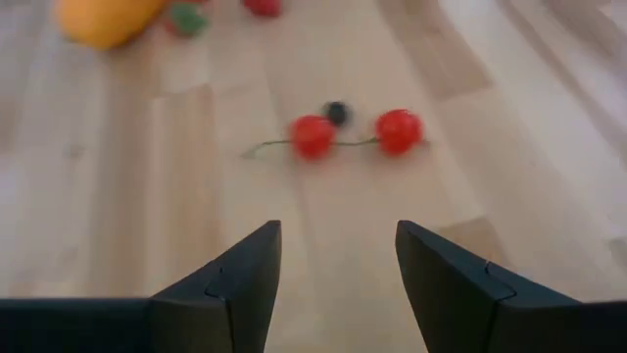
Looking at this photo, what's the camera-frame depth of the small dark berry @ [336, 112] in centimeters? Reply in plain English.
Roughly 19.2 centimeters.
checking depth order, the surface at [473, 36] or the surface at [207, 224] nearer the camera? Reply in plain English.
It's the surface at [207, 224].
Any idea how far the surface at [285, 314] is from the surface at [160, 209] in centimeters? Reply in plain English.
Estimated: 10.0 centimeters.
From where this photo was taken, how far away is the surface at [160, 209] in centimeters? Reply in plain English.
About 19.1 centimeters.
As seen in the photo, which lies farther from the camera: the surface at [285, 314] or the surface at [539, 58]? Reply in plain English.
The surface at [539, 58] is the more distant one.
